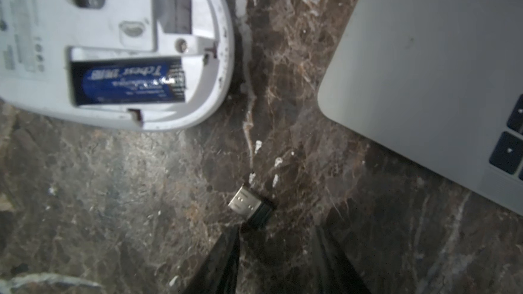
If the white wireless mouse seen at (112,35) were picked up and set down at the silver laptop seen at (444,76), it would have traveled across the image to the right.
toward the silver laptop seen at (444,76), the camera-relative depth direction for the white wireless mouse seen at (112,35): farther
